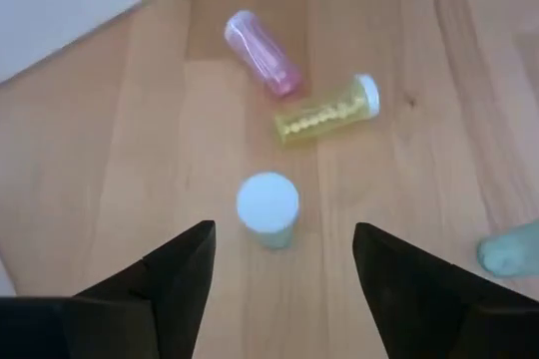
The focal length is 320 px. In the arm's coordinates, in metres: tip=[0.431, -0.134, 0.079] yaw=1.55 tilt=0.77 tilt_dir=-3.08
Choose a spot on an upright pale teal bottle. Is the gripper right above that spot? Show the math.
Upright pale teal bottle: pixel (269, 208)
Going straight down, the gripper lands at: (285, 274)
Error right in the picture ~ -0.007 m
Error up in the picture ~ 0.018 m
Picture right, in the arm's axes = (cos(yaw), sin(yaw)) = (cos(1.55), sin(1.55)) = (0.021, 1.000)
Picture up, in the arm's axes = (-sin(yaw), cos(yaw)) = (-1.000, 0.021)
Move = error right * picture right + error up * picture up = -0.007 * (0.021, 1.000) + 0.018 * (-1.000, 0.021) = (-0.018, -0.007) m
New position = tip + move = (0.431, -0.134) + (-0.018, -0.007) = (0.413, -0.141) m
Length of the move = sqrt((-0.018)**2 + (-0.007)**2) = 0.019 m
Lined up (within 0.02 m)? 0.019 < 0.02, so yes
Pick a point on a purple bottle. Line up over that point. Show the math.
Purple bottle: pixel (261, 53)
Going straight down, the gripper lands at: (285, 274)
Error right in the picture ~ -0.012 m
Error up in the picture ~ 0.142 m
Picture right, in the arm's axes = (cos(yaw), sin(yaw)) = (cos(1.55), sin(1.55)) = (0.021, 1.000)
Picture up, in the arm's axes = (-sin(yaw), cos(yaw)) = (-1.000, 0.021)
Move = error right * picture right + error up * picture up = -0.012 * (0.021, 1.000) + 0.142 * (-1.000, 0.021) = (-0.142, -0.009) m
New position = tip + move = (0.431, -0.134) + (-0.142, -0.009) = (0.289, -0.143) m
Length of the move = sqrt((-0.142)**2 + (-0.009)**2) = 0.142 m
Lined up before the move (within 0.02 m)? 0.142 >= 0.02, so no
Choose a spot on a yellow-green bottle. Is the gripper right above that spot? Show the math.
Yellow-green bottle: pixel (326, 113)
Going straight down, the gripper lands at: (285, 274)
Error right in the picture ~ 0.028 m
Error up in the picture ~ 0.094 m
Picture right, in the arm's axes = (cos(yaw), sin(yaw)) = (cos(1.55), sin(1.55)) = (0.021, 1.000)
Picture up, in the arm's axes = (-sin(yaw), cos(yaw)) = (-1.000, 0.021)
Move = error right * picture right + error up * picture up = 0.028 * (0.021, 1.000) + 0.094 * (-1.000, 0.021) = (-0.093, 0.030) m
New position = tip + move = (0.431, -0.134) + (-0.093, 0.030) = (0.338, -0.104) m
Length of the move = sqrt((-0.093)**2 + 0.030**2) = 0.098 m
Lined up (within 0.02 m)? 0.098 >= 0.02, so no
